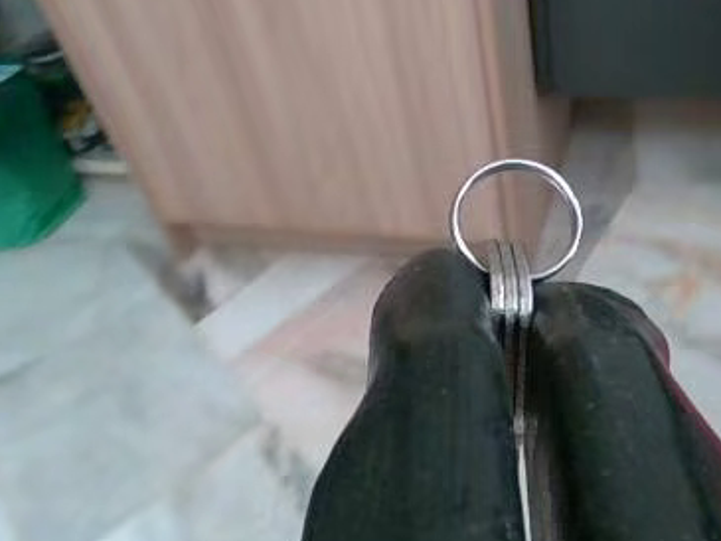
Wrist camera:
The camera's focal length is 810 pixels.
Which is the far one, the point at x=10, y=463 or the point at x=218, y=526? the point at x=10, y=463
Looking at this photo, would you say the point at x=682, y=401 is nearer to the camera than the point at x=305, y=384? yes
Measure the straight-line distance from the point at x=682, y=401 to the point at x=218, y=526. about 97.7 centimeters
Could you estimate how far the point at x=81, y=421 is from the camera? about 115.0 centimeters
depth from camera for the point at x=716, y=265 about 108.0 centimeters
